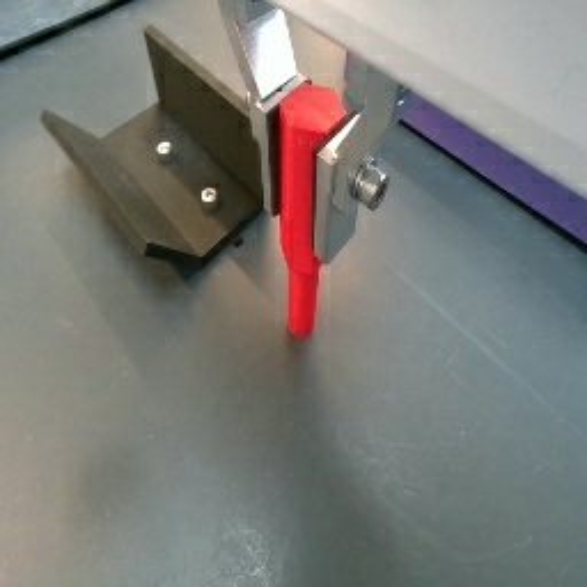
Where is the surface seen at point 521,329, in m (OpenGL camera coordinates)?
(0.130, -0.015, -0.197)

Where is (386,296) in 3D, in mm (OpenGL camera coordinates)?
(57, -2, -206)

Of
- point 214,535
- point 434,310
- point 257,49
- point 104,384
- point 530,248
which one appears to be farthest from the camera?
point 530,248

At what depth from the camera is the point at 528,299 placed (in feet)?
0.676

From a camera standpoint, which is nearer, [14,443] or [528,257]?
[14,443]

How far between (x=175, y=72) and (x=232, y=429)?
18.0cm

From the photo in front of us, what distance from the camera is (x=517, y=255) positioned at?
221 millimetres

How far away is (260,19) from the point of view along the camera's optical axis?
119mm

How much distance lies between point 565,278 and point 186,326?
224mm

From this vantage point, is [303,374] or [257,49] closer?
[257,49]

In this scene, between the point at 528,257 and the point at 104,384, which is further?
the point at 528,257

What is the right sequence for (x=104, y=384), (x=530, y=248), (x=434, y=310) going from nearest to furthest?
(x=104, y=384) → (x=434, y=310) → (x=530, y=248)

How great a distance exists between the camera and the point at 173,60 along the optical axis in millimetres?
232

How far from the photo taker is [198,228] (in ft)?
0.723

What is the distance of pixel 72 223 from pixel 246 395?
148 mm

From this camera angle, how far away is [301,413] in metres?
0.175

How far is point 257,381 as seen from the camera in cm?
18.3

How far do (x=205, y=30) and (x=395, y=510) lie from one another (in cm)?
34.5

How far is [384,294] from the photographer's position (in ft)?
0.678

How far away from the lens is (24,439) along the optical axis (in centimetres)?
16.9

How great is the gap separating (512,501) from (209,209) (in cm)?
19.7

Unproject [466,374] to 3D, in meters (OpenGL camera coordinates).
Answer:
(0.093, -0.032, -0.185)

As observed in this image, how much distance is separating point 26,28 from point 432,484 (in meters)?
0.420
